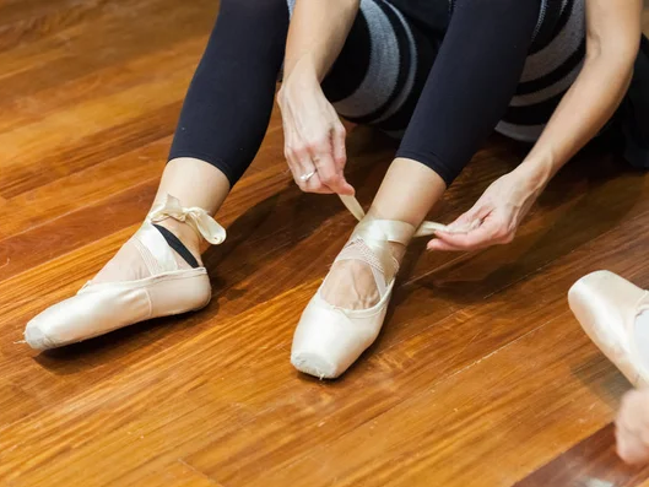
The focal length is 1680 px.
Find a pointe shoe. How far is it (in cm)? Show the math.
Pixel: (135, 292)
Opposite edges: (34, 348), (221, 228)
Size in the image = √((221 - 34)² + (348 - 228)²) = 222 px
True size ≈ 25.0 cm
Distance = focal length × true size / size in the image = 1680 × 25.0 / 222 = 189.2 cm
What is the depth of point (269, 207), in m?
2.221
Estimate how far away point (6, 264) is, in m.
2.095
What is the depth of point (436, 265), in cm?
207.0
